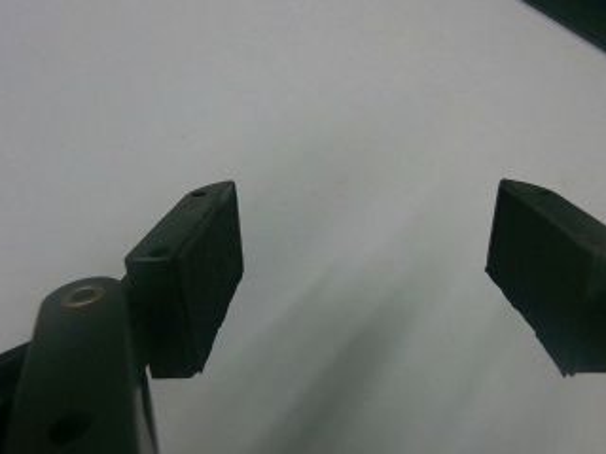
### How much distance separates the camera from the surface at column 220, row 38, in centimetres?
About 19.1 centimeters.

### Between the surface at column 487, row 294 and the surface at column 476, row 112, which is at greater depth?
The surface at column 476, row 112.

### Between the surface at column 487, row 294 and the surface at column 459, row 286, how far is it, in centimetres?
About 1.0 centimeters.

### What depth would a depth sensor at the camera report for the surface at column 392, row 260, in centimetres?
About 14.2 centimeters.

